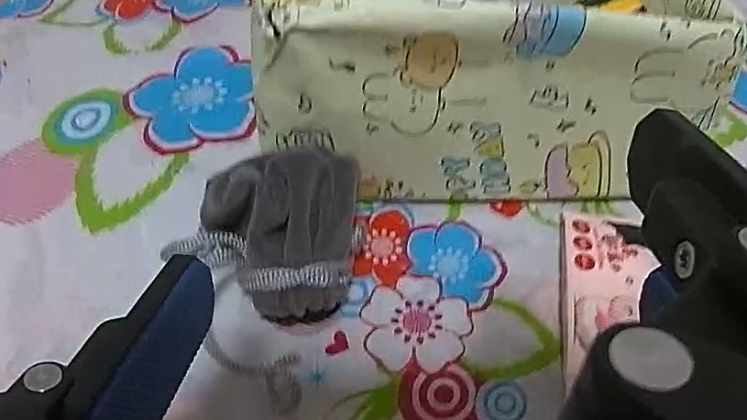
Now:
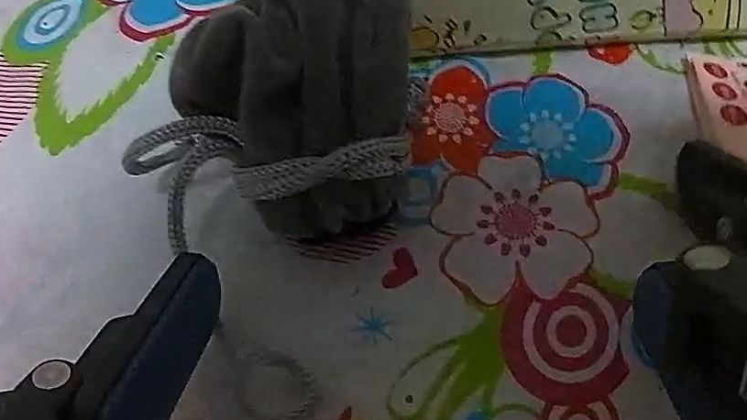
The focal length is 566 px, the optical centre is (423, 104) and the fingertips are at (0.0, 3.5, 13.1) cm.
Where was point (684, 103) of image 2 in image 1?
[553, 249]
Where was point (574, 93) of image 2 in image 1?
[472, 236]
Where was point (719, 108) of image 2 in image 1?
[574, 257]
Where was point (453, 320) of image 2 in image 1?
[368, 379]
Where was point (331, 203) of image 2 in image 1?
[298, 298]
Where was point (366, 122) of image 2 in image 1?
[324, 251]
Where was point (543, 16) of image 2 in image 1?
[454, 182]
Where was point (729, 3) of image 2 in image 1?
[600, 176]
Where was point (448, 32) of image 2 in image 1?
[387, 187]
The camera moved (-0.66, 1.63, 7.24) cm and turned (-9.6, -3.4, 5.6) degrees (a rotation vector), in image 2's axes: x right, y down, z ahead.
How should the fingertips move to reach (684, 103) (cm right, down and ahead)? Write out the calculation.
Same point in image 1: (553, 249)
Lens distortion: too large to triangulate
Depth ~ 15.9 cm
Right of the camera ~ 7.9 cm
Down from the camera ~ 0.0 cm
From the fingertips = (right, down, depth) - fingertips = (7.9, 0.0, 15.9) - (0.0, 3.5, 13.1) = (7.9, -3.5, 2.8) cm
Between the fingers? no
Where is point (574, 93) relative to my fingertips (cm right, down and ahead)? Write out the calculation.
Same point in image 1: (472, 236)
Lens distortion: small
Corrected for the turn = (472, 236) rotated by (9.6, 3.4, -5.6) degrees = (512, 133)
Disparity in x = 512 - 574 = -62 px
Pixels from centre = 512 - 423 = 89 px
Depth = (focal length * move right - pixels from centre * move ahead) / disparity = (566 * (-0.66) - 89 * 7.24) / (-62) = (-373.56 - 644.36) / (-62) = -1017.92 / (-62) = 16.4 cm
Right of the camera = (x - centre x) * depth / focal length = (574 - 423) * 16.4 / 566 = 4.4 cm
Down from the camera = (y - centre y) * depth / focal length = (93 - 104) * 16.4 / 566 = -0.3 cm
From the fingertips = (right, down, depth) - fingertips = (4.4, -0.3, 16.4) - (0.0, 3.5, 13.1) = (4.4, -3.8, 3.3) cm
Between the fingers? no
